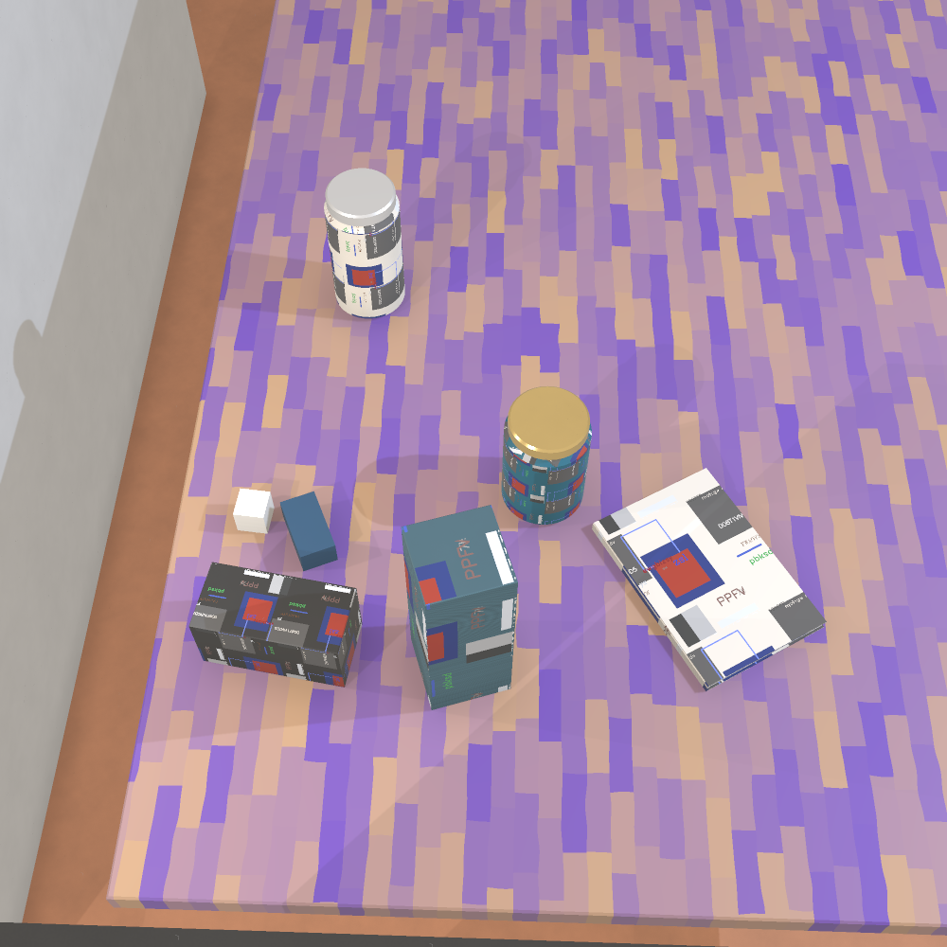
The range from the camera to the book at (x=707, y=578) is 1139 mm.
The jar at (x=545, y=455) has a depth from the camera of 1083 mm.
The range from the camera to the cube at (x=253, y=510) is 1156 mm.
